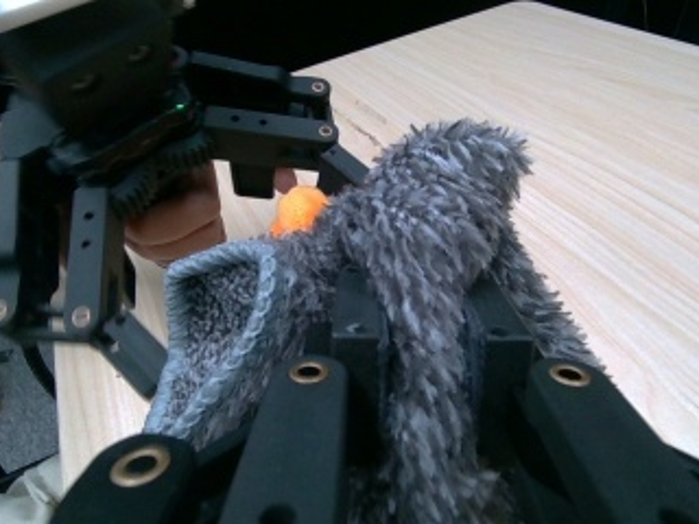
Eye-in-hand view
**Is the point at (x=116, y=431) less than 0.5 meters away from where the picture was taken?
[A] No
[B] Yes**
[B]

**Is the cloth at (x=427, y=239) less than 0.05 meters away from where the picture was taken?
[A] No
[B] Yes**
[A]

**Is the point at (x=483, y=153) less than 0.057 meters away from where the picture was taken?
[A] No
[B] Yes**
[A]

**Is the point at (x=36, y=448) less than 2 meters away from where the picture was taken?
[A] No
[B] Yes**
[B]

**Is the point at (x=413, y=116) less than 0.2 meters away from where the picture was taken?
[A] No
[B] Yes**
[A]

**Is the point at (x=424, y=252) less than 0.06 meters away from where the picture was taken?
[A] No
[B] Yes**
[A]

